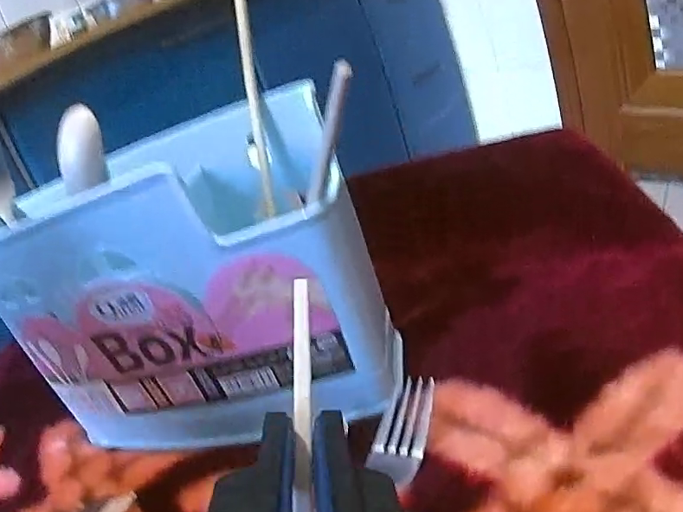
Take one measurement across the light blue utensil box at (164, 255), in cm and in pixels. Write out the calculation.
Actual span ≈ 15.9 cm
Edge pixels: (127, 148), (229, 442)
Span in pixels = √((229 - 127)² + (442 - 148)²) = 311 px
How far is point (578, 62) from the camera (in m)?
1.225
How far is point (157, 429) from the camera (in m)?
0.268
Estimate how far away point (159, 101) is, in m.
0.812
